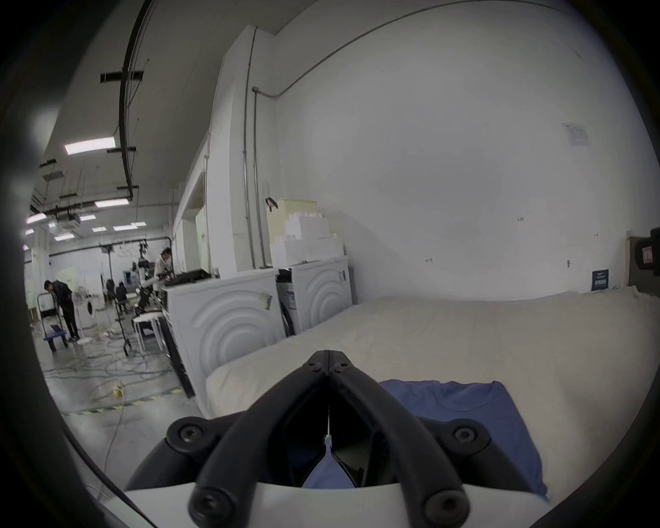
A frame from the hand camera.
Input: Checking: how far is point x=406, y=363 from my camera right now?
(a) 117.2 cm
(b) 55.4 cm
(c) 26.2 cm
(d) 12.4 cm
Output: b
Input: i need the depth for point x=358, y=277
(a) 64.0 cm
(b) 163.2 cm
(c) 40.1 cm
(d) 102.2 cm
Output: b
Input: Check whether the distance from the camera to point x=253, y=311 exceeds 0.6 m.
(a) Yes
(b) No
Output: a
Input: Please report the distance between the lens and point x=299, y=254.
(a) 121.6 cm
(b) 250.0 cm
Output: a
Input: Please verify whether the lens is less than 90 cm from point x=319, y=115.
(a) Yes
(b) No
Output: b
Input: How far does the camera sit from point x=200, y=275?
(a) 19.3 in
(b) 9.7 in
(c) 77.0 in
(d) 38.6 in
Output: d
